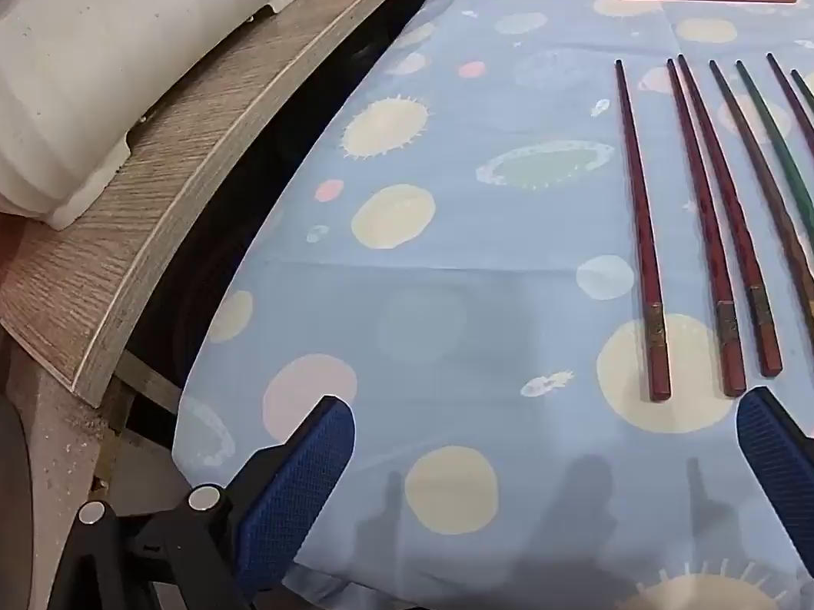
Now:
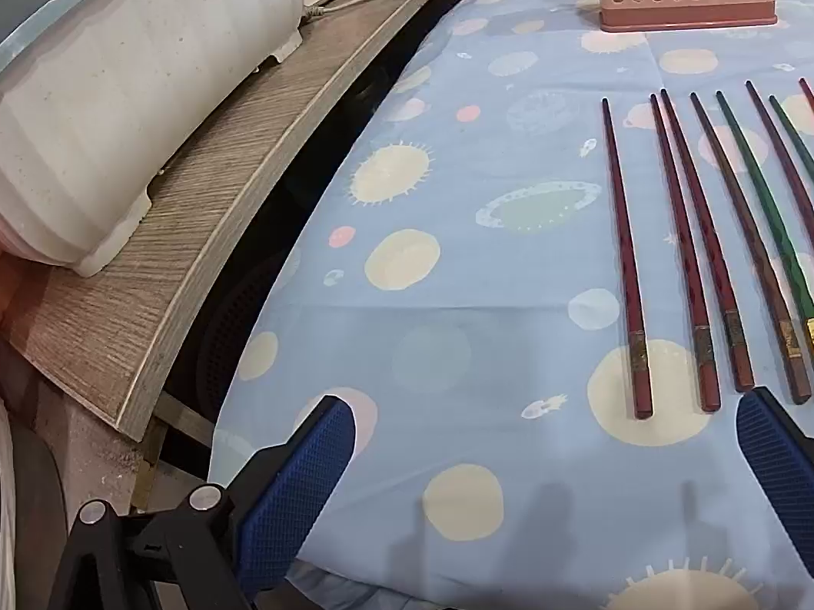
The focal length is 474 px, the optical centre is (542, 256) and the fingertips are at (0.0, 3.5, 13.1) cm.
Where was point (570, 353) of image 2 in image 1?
[577, 324]
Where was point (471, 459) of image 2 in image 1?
[462, 439]
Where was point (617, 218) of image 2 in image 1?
[632, 181]
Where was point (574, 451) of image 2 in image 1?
[581, 435]
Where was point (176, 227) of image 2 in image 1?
[152, 174]
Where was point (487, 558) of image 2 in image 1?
[478, 555]
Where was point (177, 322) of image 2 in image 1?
[144, 275]
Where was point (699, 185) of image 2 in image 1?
[720, 152]
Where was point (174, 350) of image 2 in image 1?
[138, 306]
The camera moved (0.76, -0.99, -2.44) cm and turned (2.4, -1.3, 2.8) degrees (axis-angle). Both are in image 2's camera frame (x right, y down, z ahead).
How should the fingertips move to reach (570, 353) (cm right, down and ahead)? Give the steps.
Same point in image 1: (577, 324)
Lens distortion: small
Corrected for the turn = (577, 324) rotated by (-2.4, 1.3, -2.8) degrees = (592, 342)
Parallax in x = 592 - 570 = 22 px
Pixels from centre = 592 - 542 = 50 px
Depth = (focal length × move right - pixels from centre × move ahead) / parallax = (474 × 0.76 - 50 × (-2.44)) / 22 = (360.24 - (-122)) / 22 = 482.24 / 22 = 21.9 cm
Right of the camera ≈ 1.4 cm
Down from the camera ≈ 4.6 cm
Offset = (right, down, depth) - fingertips = (1.4, 4.6, 21.9) - (0.0, 3.5, 13.1) = (1.4, 1.1, 8.8) cm
Would the fingertips close on that exact spot? no
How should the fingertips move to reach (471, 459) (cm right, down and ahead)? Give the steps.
Same point in image 1: (462, 439)
Lens distortion: too large to triangulate
Depth by eye ≈ 18.9 cm
Right of the camera ≈ -3.0 cm
Down from the camera ≈ 8.7 cm
Offset = (right, down, depth) - fingertips = (-3.0, 8.7, 18.9) - (0.0, 3.5, 13.1) = (-3.0, 5.2, 5.8) cm
Would the fingertips close on that exact spot? no
